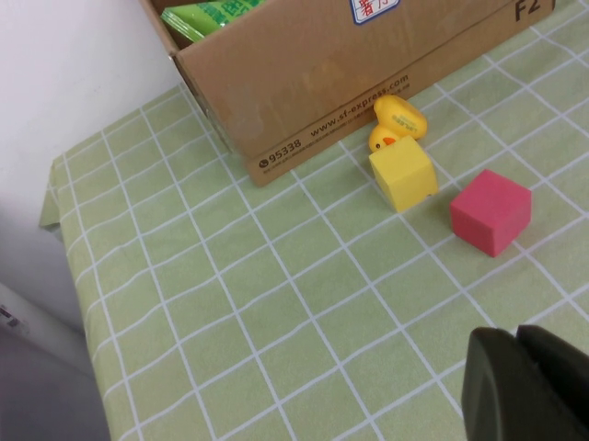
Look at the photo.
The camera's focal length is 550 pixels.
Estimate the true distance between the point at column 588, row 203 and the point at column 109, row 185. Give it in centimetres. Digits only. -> 43.4
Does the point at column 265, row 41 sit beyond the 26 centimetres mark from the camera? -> yes
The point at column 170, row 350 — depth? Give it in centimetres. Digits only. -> 43.5
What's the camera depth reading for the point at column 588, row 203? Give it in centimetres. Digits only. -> 39.8
